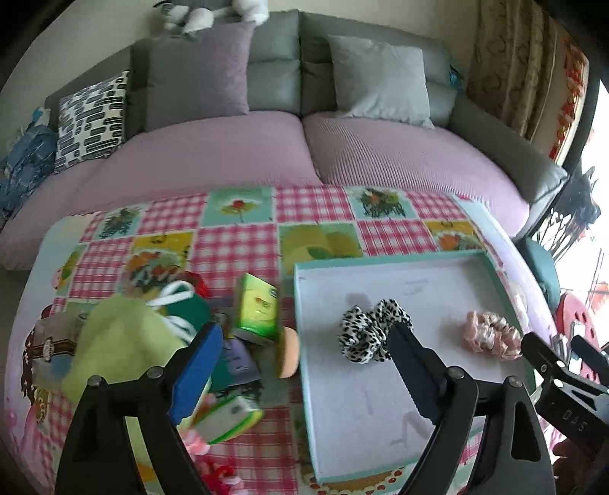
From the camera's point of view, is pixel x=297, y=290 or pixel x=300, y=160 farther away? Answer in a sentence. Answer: It's pixel x=300, y=160.
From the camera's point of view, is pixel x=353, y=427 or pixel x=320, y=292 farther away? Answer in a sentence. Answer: It's pixel x=320, y=292.
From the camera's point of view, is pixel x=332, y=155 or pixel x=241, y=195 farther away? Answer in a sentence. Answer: It's pixel x=332, y=155.
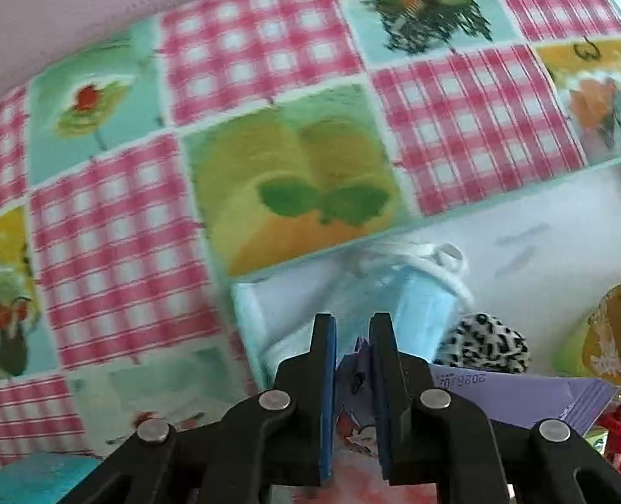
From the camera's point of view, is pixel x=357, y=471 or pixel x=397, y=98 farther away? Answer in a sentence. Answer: It's pixel x=397, y=98.
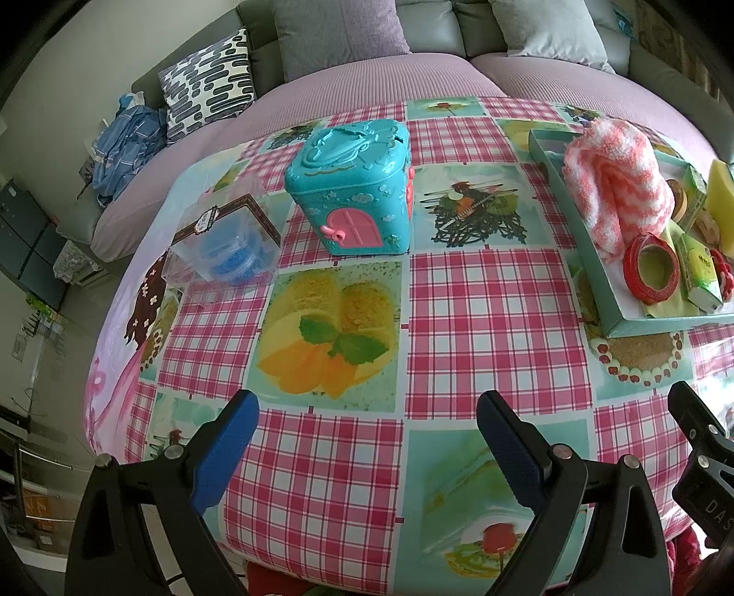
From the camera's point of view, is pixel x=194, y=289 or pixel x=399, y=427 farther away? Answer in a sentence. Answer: It's pixel x=194, y=289.
